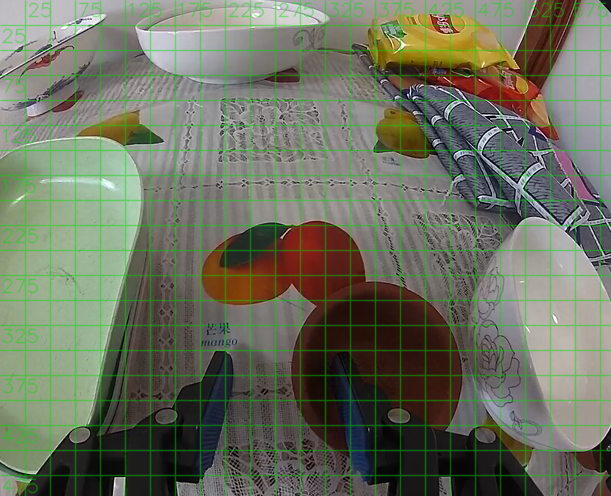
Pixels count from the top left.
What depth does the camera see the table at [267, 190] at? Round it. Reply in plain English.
It's roughly 18 centimetres from the lens.

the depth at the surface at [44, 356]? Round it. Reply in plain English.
It's roughly 9 centimetres from the lens.

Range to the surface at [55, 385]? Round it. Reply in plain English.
Looks like 8 centimetres.

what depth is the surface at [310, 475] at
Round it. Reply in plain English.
It's 10 centimetres away.

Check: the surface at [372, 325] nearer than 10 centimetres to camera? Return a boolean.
false

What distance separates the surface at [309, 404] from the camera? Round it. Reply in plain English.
Roughly 9 centimetres from the viewpoint.

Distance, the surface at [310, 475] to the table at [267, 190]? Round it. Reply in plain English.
Somewhere around 16 centimetres.

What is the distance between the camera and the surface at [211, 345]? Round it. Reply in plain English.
About 12 centimetres.

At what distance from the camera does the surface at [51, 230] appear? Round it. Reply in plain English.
About 13 centimetres.

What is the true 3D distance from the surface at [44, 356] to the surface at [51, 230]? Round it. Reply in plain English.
That's roughly 8 centimetres.

